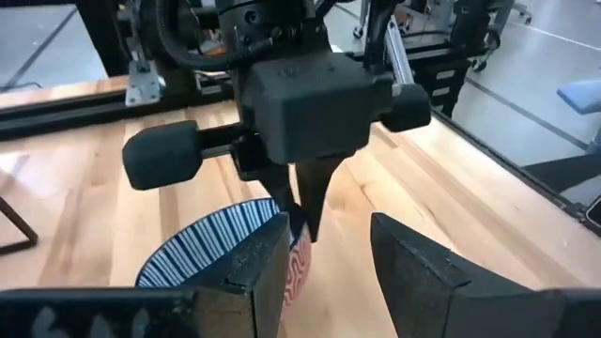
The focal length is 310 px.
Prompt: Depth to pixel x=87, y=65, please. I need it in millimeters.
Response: 2690 mm

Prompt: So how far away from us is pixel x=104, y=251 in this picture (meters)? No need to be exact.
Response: 0.29 m

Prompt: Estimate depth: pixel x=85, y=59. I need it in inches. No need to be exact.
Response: 110 in

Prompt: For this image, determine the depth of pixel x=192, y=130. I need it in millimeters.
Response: 169 mm

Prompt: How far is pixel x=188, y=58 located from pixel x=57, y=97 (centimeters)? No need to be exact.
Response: 50 cm

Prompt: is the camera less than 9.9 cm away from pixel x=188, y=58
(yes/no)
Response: no

